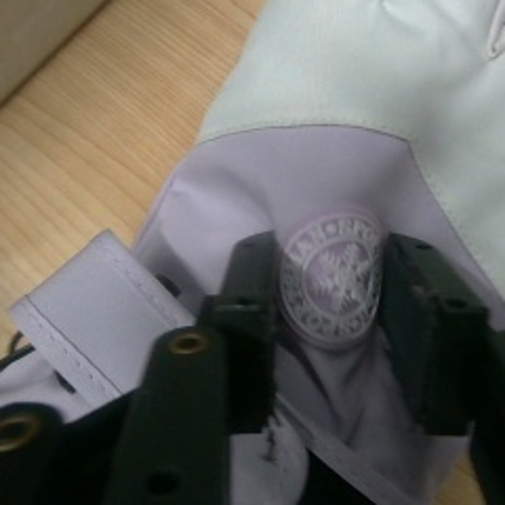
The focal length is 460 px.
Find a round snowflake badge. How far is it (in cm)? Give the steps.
Pixel: (329, 276)
Opposite edges: (333, 215), (333, 350)
Size in pixels = 350 - 215 = 135 px
True size ≈ 3.0 cm
Distance from the camera = focal length * true size / size in pixels = 460 * 3.0 / 135 = 10.2 cm
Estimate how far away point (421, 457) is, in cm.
9.8
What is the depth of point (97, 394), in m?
0.08
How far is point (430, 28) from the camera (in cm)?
12.6
